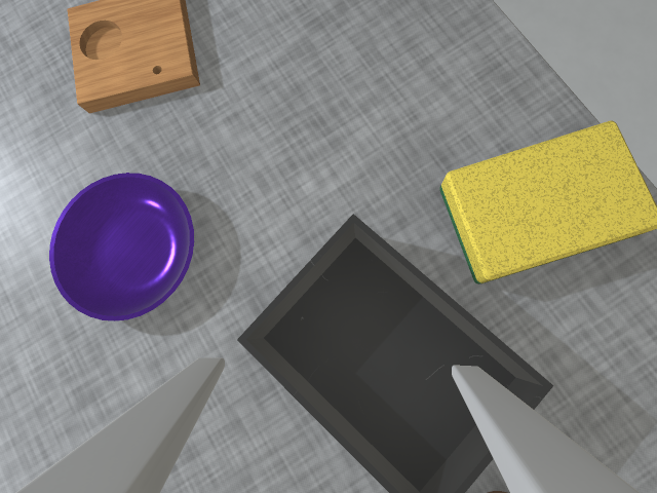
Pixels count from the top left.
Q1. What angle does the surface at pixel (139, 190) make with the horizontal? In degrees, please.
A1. 43°

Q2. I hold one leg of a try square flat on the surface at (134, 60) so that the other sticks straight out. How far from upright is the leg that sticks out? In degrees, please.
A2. 0°

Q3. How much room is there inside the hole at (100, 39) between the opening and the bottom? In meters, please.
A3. 0.007 m

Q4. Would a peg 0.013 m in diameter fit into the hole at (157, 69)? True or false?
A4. false

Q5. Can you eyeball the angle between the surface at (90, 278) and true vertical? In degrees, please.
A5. 58°

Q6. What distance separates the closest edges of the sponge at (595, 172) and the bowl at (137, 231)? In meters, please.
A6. 0.158 m

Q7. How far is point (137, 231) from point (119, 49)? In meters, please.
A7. 0.132 m

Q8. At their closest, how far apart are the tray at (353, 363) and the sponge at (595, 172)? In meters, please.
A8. 0.025 m

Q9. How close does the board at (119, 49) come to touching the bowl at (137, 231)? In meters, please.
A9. 0.061 m

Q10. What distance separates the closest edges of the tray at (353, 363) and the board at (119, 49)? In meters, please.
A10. 0.156 m

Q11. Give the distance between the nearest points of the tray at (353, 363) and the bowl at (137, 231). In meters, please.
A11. 0.055 m

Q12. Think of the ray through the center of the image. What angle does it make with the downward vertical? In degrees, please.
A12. 12°

